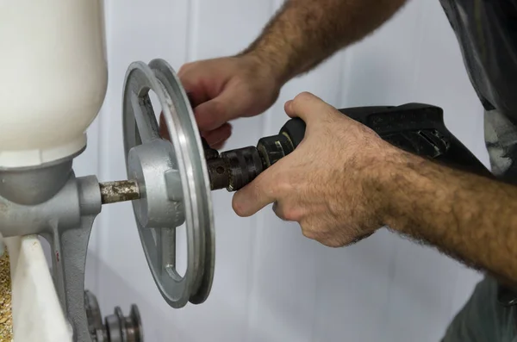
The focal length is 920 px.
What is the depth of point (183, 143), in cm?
73.4
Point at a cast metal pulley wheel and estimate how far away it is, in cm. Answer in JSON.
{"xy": [169, 182], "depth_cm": 77.4}
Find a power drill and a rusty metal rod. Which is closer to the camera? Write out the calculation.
Power drill: at (379, 119), depth ~ 91.1 cm
Rusty metal rod: at (119, 191), depth ~ 81.0 cm
Compare the depths: 81.0 < 91.1
Closer: rusty metal rod
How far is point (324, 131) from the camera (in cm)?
85.5
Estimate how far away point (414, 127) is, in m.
0.910
